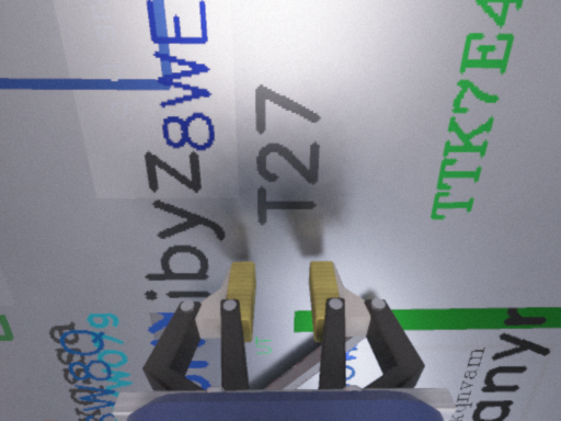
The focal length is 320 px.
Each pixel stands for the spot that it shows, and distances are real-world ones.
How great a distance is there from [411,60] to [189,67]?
8.1 centimetres

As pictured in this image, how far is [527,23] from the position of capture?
0.113 meters

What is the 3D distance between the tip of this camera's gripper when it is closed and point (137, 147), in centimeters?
7.8

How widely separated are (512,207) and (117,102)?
0.168 m

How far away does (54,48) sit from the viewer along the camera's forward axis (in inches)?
4.39

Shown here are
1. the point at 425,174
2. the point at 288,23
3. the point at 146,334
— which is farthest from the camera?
the point at 146,334

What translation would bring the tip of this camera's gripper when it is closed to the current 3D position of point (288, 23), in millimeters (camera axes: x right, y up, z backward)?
(2, 92, 27)

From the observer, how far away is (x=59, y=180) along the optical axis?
129 mm

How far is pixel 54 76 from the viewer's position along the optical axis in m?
0.115

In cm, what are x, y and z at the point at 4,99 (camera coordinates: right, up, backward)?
(-10.1, 4.1, -11.7)

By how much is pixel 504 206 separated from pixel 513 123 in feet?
0.117

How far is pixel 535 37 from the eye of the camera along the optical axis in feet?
0.376

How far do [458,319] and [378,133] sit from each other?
0.349 ft

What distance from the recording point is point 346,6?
0.109 m

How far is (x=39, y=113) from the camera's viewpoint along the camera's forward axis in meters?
0.119

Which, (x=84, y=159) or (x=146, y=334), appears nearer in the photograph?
(x=84, y=159)

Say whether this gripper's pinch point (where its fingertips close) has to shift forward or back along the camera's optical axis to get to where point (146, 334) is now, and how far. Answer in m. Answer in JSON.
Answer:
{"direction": "forward", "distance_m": 0.022}

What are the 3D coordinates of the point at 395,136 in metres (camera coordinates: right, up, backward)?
(0.045, 0.029, -0.126)

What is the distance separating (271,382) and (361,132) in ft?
0.454

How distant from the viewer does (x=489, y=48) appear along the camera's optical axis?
116 millimetres

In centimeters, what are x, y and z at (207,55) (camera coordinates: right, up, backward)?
(-2.6, 5.5, -11.4)

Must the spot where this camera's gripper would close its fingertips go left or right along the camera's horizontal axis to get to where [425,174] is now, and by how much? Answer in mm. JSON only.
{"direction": "right", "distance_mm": 60}

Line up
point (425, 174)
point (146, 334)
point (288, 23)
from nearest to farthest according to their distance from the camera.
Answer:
point (288, 23), point (425, 174), point (146, 334)

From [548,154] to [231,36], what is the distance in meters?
0.134

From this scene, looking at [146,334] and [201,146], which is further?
[146,334]

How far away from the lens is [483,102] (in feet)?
0.402

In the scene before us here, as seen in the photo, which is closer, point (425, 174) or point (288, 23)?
point (288, 23)
